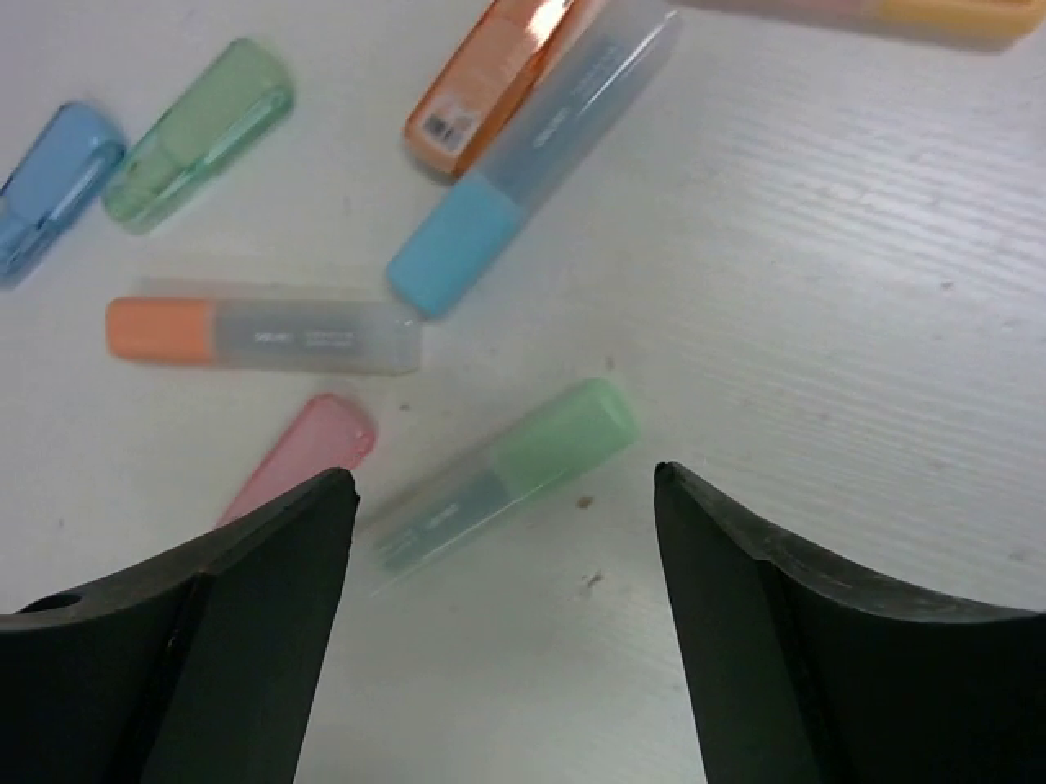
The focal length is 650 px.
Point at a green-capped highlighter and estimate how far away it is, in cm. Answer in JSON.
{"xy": [497, 474], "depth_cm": 21.5}
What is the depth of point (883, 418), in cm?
19.1
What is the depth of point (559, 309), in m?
0.209
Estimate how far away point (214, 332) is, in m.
0.220
